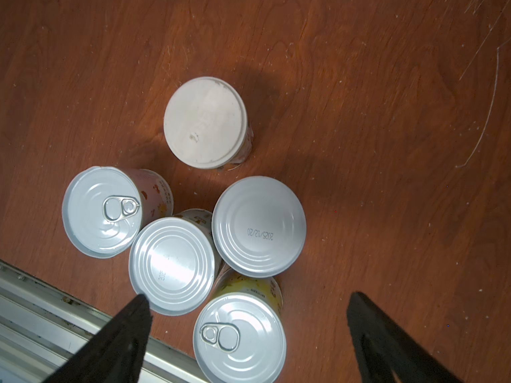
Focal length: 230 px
1. How wide does the hand have to open to take the lid seen at column 258, row 214?
1. 2.9 inches 2. 4.6 inches 3. 7.3 inches 4. 1.8 inches
1.
